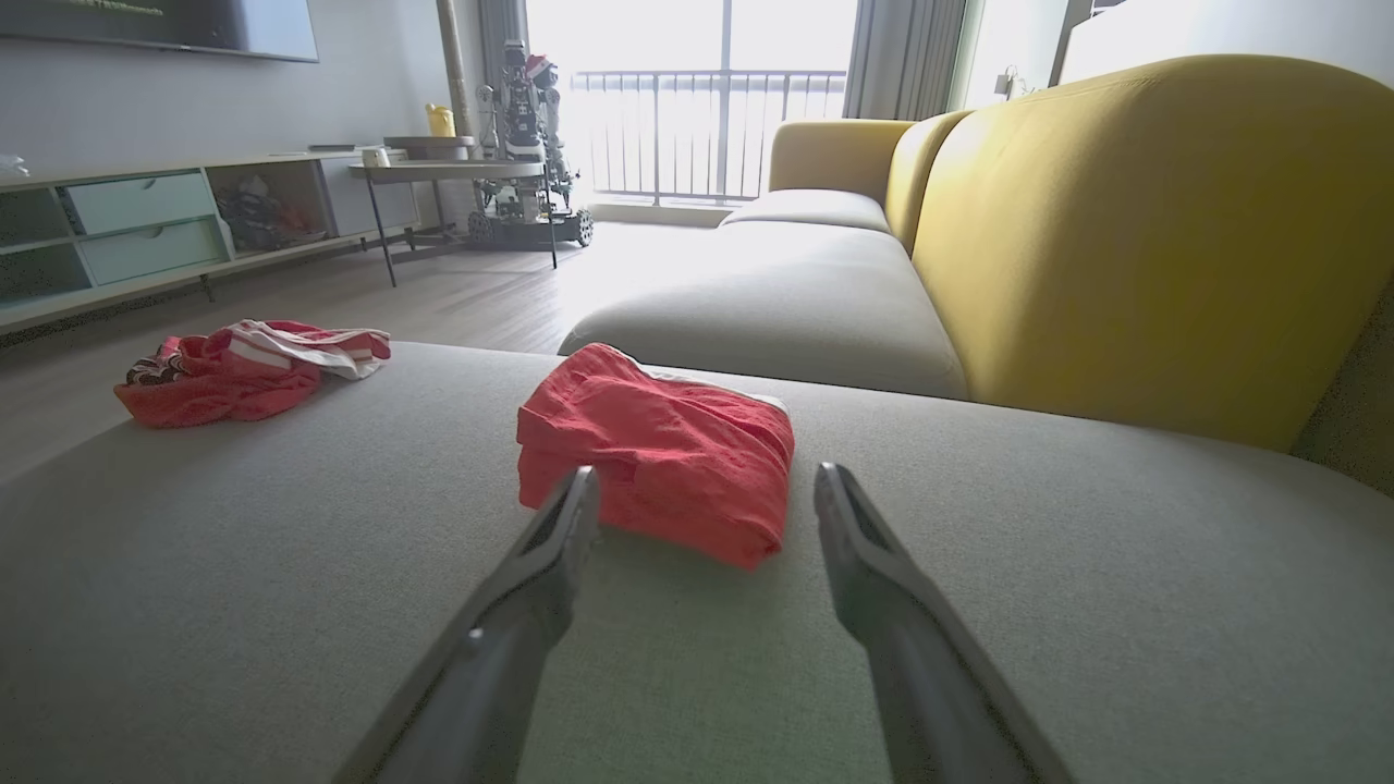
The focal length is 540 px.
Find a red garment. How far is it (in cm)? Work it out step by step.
Position in the image: (684, 442)
Opposite edges: (518, 412), (788, 489)
Apparent size = sqrt((788 - 518)^2 + (489 - 412)^2) = 281 px
Physical size ≈ 15.0 cm
Depth = focal length * physical size / apparent size = 540 * 15.0 / 281 = 28.8 cm
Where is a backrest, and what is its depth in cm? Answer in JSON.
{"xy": [1154, 241], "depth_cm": 45.8}
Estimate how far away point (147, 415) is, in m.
0.412
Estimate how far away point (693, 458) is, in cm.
25.9
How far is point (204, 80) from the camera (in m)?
1.957
